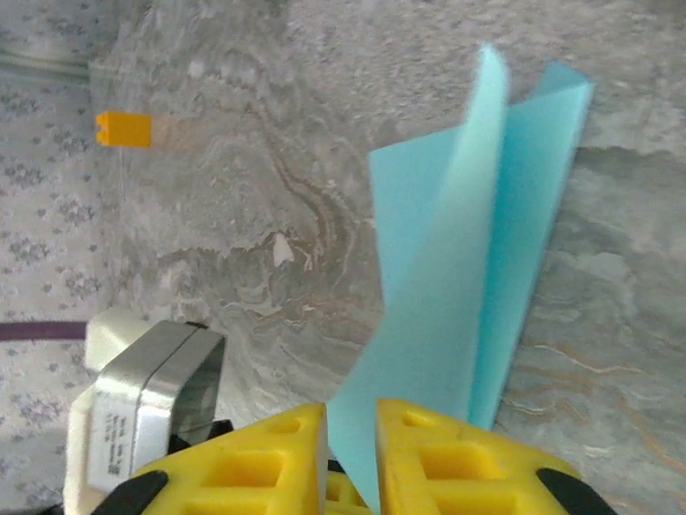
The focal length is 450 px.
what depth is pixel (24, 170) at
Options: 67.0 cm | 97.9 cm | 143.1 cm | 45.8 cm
67.0 cm
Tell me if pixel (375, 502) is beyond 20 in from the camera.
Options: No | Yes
No
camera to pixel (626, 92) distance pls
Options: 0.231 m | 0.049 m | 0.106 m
0.106 m
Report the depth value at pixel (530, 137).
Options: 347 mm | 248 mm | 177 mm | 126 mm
126 mm
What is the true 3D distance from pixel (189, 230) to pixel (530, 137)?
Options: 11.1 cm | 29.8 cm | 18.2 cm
29.8 cm
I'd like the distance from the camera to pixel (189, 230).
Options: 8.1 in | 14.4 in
14.4 in
